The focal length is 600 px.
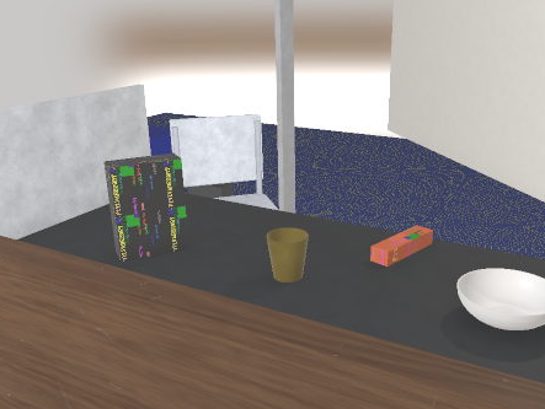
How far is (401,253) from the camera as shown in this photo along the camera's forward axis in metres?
1.37

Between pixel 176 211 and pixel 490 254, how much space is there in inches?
29.43

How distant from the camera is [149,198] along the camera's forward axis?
138.9 centimetres

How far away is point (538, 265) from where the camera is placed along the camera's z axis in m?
1.32

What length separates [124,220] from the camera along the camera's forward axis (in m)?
1.38

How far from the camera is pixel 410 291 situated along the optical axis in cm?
122.4

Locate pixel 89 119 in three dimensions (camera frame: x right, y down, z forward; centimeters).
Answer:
(-50.6, -23.4, 169.8)

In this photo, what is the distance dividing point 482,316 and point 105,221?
1.05 metres

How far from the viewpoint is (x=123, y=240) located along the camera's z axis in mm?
1392

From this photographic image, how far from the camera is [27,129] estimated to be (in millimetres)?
1536

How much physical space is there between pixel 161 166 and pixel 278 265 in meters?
0.36

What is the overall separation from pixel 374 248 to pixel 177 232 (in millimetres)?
469

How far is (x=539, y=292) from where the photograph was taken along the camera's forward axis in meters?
1.13

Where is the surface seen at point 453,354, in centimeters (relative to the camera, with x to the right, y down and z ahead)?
(31.0, 25.7, 100.3)

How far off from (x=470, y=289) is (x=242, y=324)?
100.0cm

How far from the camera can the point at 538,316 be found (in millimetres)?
1004

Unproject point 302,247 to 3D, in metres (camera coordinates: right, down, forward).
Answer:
(0.062, 0.090, 1.253)
